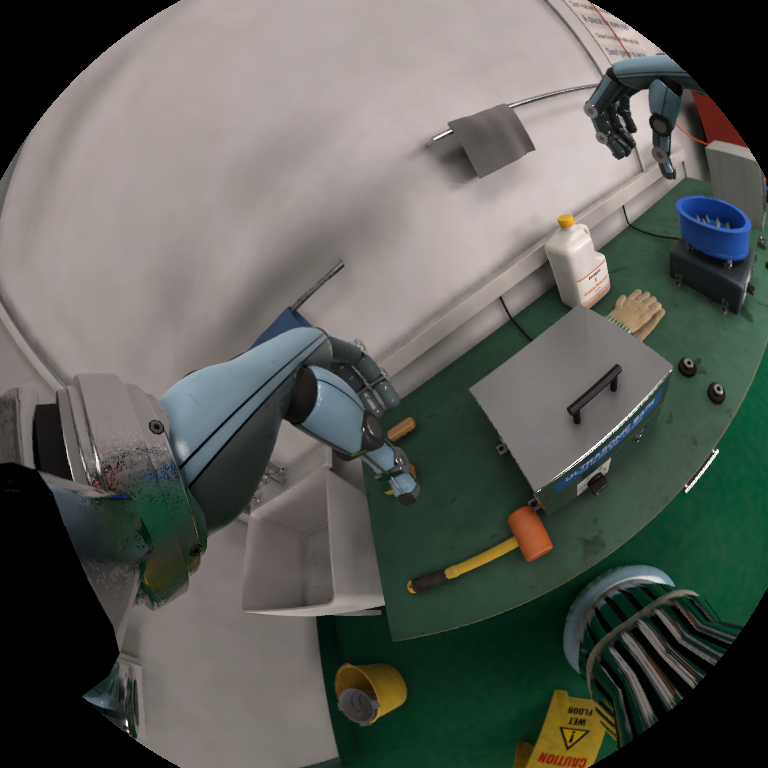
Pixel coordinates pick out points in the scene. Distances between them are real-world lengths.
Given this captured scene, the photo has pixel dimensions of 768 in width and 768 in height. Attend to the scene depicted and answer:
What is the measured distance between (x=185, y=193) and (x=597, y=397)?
0.990m

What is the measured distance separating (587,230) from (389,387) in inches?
30.17

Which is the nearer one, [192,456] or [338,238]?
[192,456]

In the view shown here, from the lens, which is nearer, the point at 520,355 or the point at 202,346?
the point at 520,355

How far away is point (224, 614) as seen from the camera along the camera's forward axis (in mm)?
763

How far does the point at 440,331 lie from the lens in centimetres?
74.8

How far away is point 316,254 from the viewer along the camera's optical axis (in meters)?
0.602

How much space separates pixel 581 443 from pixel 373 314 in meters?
0.605

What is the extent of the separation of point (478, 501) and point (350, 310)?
58.9 centimetres

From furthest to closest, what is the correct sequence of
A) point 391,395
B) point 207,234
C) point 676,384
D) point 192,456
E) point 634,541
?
1. point 634,541
2. point 207,234
3. point 676,384
4. point 391,395
5. point 192,456

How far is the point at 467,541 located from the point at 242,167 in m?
1.022

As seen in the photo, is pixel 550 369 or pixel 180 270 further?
pixel 180 270

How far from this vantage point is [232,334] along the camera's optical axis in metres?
0.676

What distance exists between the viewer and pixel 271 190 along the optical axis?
47.9 centimetres

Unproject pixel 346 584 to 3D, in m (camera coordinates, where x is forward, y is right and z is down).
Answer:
(0.571, -0.104, 0.554)

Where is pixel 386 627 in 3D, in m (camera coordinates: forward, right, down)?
(1.037, 0.014, 1.390)

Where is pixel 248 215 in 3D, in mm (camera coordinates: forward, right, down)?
(502, -341, -424)

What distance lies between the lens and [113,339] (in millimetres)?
562

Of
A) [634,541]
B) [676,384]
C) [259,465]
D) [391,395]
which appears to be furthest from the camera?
[634,541]

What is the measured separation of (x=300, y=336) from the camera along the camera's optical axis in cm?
12.2

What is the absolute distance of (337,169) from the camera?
0.480 metres

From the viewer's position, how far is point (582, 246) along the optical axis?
474mm

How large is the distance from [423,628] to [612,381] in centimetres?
58.6
